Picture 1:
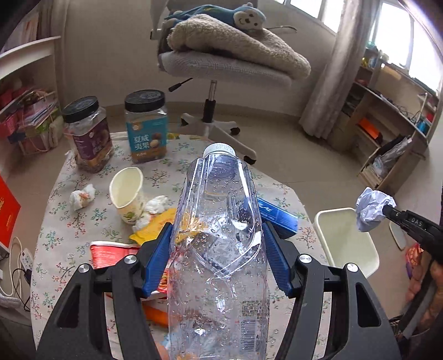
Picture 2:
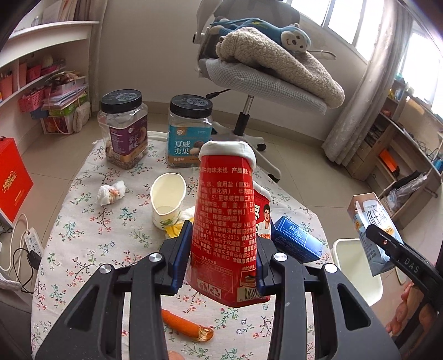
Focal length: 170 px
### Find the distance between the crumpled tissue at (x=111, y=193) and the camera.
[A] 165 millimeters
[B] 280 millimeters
B

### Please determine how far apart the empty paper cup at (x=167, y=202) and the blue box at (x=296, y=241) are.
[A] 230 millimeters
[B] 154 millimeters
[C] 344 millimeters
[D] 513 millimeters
A

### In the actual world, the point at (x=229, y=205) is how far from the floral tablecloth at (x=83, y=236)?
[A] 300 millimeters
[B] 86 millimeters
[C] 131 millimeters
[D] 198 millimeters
A

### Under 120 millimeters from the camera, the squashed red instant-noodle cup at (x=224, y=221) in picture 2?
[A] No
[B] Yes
B

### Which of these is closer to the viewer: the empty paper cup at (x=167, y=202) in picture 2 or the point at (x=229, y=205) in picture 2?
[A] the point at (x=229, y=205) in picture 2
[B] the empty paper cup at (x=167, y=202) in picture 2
A

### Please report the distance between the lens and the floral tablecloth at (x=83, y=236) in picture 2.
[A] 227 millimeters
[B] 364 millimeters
A

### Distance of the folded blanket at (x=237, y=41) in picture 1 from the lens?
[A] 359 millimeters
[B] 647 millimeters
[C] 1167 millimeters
A

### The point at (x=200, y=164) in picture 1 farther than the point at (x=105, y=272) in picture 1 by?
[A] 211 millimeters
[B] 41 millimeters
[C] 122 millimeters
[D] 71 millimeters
D

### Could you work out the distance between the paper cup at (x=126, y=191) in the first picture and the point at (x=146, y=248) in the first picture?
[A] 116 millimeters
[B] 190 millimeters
B

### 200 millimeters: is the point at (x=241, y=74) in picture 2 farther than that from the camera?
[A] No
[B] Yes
B

